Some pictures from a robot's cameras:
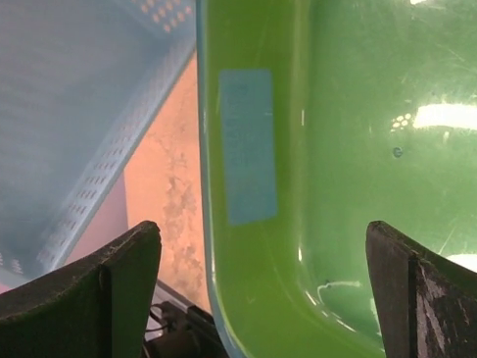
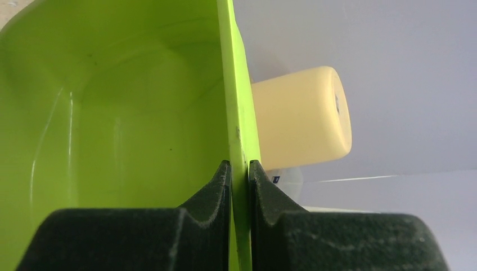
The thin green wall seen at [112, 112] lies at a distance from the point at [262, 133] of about 343mm.
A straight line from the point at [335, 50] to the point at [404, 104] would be 238mm long.
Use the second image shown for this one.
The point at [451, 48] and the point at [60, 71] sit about 738mm from each other.
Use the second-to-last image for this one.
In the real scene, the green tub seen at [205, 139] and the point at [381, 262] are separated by 226mm, point to point.
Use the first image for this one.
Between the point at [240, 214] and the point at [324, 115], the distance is 109mm.
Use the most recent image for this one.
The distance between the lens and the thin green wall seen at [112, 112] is 225mm.
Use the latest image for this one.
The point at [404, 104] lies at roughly 659mm from the camera.
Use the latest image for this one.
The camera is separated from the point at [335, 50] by 649mm.
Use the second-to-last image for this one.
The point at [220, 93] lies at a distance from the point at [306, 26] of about 98mm.
